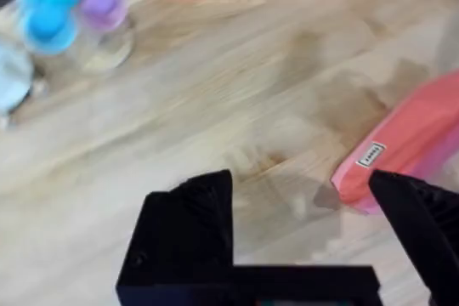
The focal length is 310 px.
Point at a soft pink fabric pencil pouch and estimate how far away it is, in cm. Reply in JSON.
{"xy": [448, 111], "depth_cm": 35.7}
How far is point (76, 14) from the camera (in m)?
0.40
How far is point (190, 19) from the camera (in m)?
0.47
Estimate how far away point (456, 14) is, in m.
0.46
